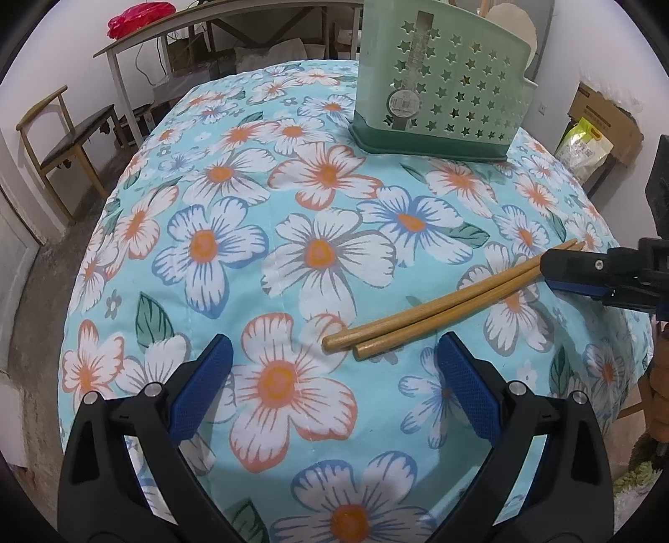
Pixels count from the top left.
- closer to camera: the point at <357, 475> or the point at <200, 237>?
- the point at <357, 475>
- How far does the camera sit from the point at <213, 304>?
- approx. 0.113 m
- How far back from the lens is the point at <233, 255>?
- approx. 0.127 m
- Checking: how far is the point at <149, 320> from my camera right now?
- approx. 0.105 m
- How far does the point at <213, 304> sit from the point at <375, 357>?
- approx. 0.080 m
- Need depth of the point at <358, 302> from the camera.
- approx. 0.120 m
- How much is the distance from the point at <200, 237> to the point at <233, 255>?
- approx. 0.025 m
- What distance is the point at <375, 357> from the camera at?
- approx. 0.107 m
